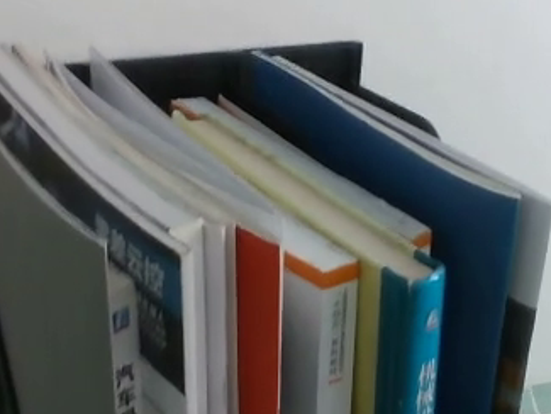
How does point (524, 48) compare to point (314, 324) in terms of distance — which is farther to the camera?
point (524, 48)

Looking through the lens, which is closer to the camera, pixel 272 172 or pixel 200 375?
pixel 200 375

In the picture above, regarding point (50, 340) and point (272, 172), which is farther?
point (272, 172)

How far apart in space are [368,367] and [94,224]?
4.60 inches

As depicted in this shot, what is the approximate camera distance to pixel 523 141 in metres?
0.726

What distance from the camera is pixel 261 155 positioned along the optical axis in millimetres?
473

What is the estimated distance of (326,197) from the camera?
16.97 inches

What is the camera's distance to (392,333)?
37.7 centimetres

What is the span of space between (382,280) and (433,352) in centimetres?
3.5

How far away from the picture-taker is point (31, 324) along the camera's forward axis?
0.409 metres

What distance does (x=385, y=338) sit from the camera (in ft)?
1.248

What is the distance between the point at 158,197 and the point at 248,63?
0.767 ft

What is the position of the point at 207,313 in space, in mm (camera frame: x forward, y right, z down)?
(339, -22, 35)

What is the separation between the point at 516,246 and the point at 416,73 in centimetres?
27.2

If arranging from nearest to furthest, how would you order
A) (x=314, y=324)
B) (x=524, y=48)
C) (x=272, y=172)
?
(x=314, y=324) → (x=272, y=172) → (x=524, y=48)

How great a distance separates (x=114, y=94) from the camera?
0.475 meters

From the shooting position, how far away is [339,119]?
1.588 ft

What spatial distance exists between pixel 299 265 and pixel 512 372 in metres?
0.116

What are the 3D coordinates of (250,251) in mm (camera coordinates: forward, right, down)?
(337, -8, 15)

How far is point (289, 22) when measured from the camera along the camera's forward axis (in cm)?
60.4

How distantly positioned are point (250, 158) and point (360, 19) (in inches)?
7.64

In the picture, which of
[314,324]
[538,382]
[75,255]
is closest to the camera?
[75,255]

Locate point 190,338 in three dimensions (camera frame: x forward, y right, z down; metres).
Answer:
(0.329, -0.027, 0.042)
